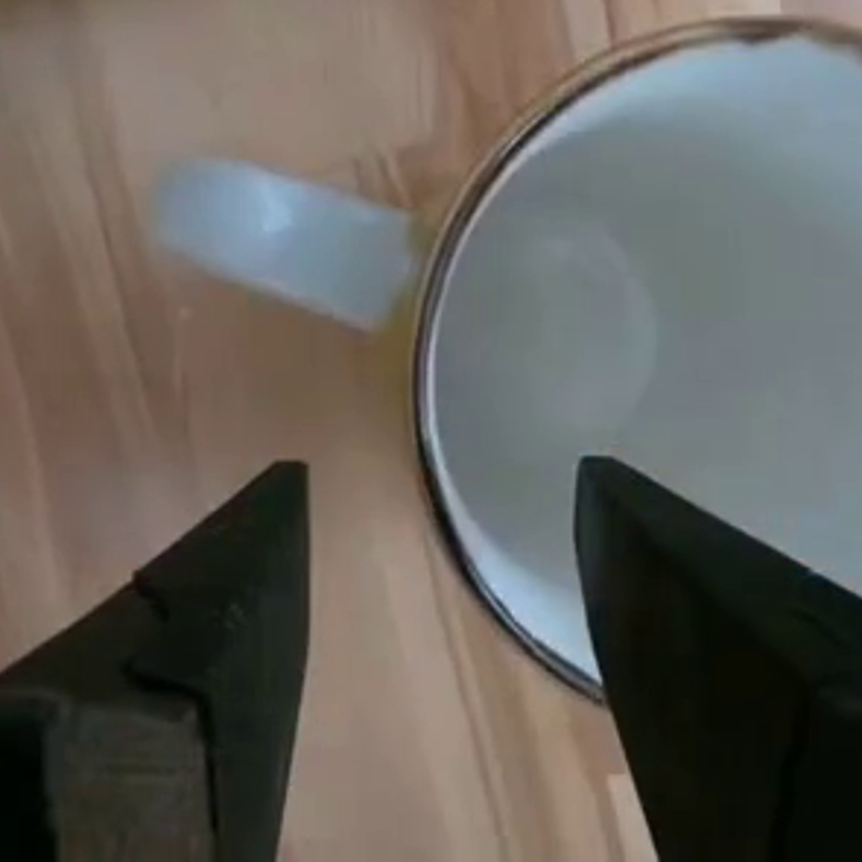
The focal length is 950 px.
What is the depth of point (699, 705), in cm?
7.6
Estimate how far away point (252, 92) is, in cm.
22.6
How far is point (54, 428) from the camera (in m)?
0.223
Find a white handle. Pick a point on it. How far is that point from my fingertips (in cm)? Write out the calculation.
Where the fingertips would meet: at (456, 498), depth ≈ 10.9 cm
White handle: at (281, 235), depth ≈ 22.7 cm
Forward = object depth - fingertip depth = 22.7 - 10.9 = 11.8 cm
Right of the fingertips ≈ -3.0 cm
Down from the fingertips ≈ -4.3 cm
Straight-line distance = √(forward² + right² + down²) = √(11.8² + (-3.0)² + (-4.3)²) = 12.9 cm
